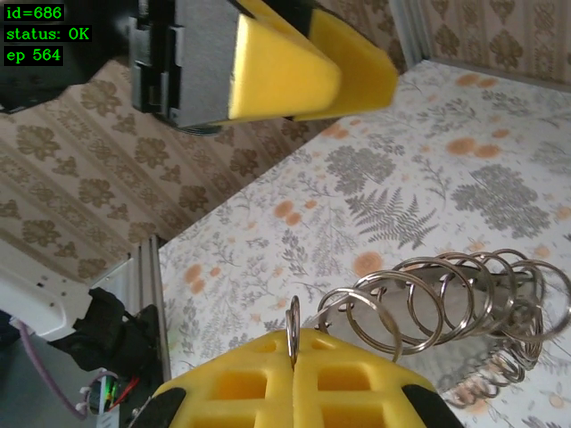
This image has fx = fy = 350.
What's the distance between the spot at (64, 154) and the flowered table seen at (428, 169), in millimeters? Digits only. 650
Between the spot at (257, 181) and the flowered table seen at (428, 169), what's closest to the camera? flowered table seen at (428, 169)
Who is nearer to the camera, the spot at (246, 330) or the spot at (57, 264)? spot at (246, 330)
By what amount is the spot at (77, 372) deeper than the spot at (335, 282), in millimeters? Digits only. 138
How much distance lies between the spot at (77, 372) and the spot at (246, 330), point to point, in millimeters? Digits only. 357
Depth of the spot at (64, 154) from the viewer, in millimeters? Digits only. 653
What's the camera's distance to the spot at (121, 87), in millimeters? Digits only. 631
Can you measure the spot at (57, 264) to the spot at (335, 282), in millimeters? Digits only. 639
